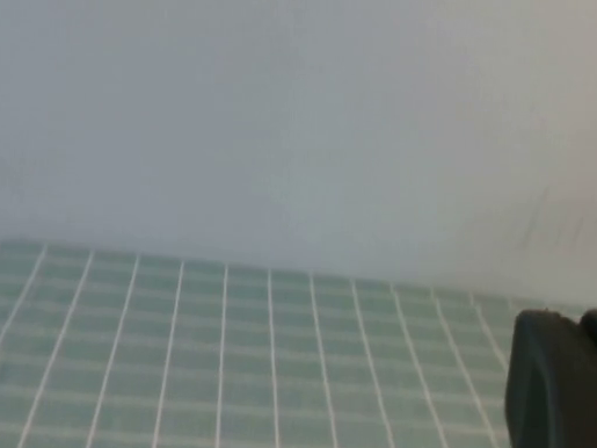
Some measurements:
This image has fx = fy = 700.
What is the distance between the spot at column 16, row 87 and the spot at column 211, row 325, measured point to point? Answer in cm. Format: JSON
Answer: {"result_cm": 29.2}
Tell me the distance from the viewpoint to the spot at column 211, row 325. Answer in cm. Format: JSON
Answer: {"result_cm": 68.3}
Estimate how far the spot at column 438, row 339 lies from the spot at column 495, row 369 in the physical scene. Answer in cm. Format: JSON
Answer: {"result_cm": 6.3}
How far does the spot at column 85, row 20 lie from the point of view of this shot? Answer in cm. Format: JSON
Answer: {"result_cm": 63.6}
